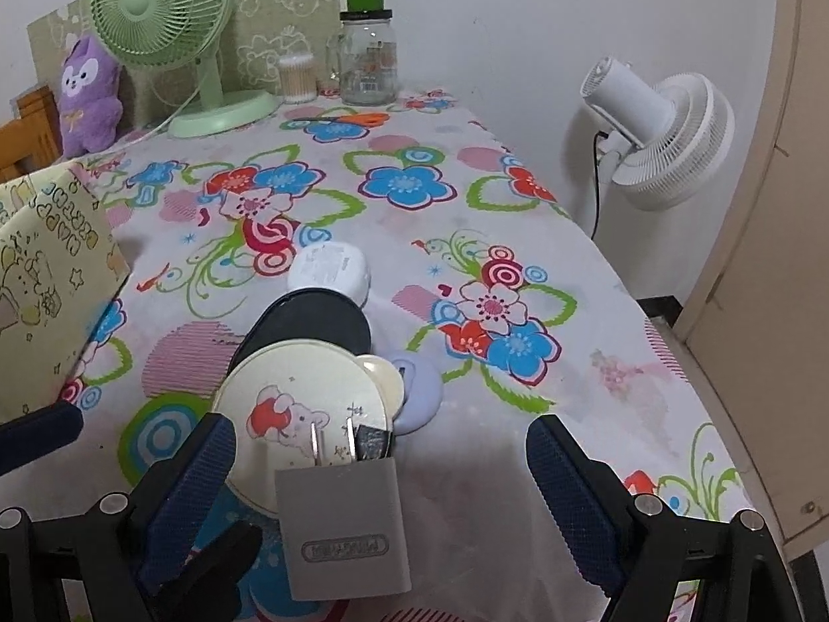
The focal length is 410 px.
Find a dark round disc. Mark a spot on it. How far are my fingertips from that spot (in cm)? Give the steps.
Where the fingertips would meet: pixel (383, 420), depth ≈ 12.9 cm
Dark round disc: pixel (316, 325), depth ≈ 17.7 cm
Ahead = object depth - fingertip depth = 17.7 - 12.9 = 4.8 cm
Right of the fingertips ≈ -2.9 cm
Down from the fingertips ≈ -2.9 cm
Distance = sqrt(ahead^2 + right^2 + down^2) = sqrt(4.8^2 + (-2.9)^2 + (-2.9)^2) = 6.3 cm
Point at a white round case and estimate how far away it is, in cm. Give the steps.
Position in the image: (329, 266)
Edges: (293, 261), (369, 279)
Span in the image = sqrt((369 - 293)^2 + (279 - 261)^2) = 78 px
Actual span ≈ 4.5 cm
Depth = focal length * actual span / span in the image = 410 * 4.5 / 78 = 23.7 cm
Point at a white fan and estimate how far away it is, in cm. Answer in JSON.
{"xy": [668, 138], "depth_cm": 49.3}
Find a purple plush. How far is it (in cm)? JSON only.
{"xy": [89, 95], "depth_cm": 46.4}
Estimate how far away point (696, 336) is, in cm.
101.9
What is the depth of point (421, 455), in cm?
16.2
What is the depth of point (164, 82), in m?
0.565
